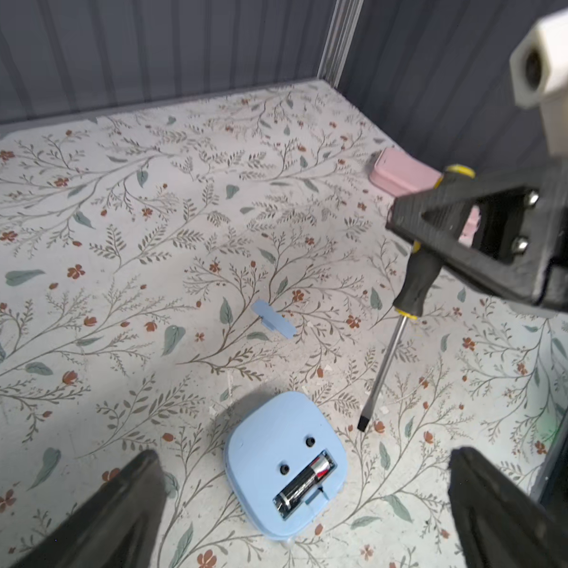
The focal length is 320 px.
Prompt: Looking at the small light-blue rounded-square plastic alarm, how wide is it? Tell me briefly.
Response: My estimate is 8.9 centimetres.

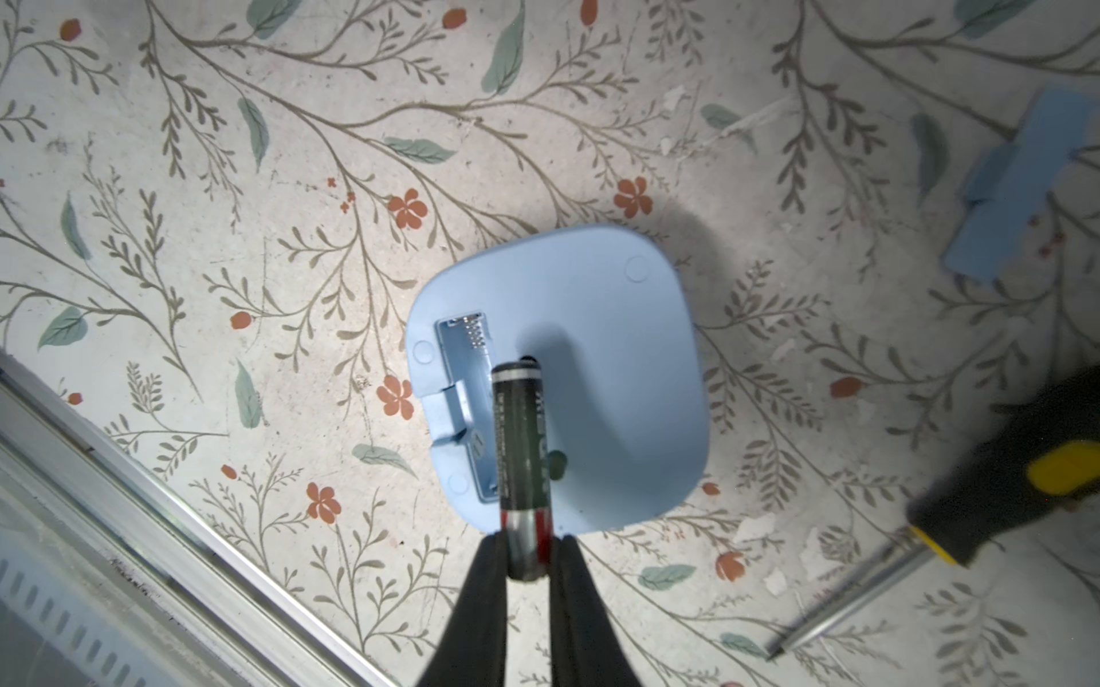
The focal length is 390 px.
Prompt: Looking at the glossy dark cylindrical battery, how wide is it? Tell me briefly.
Response: My estimate is 1.2 centimetres.

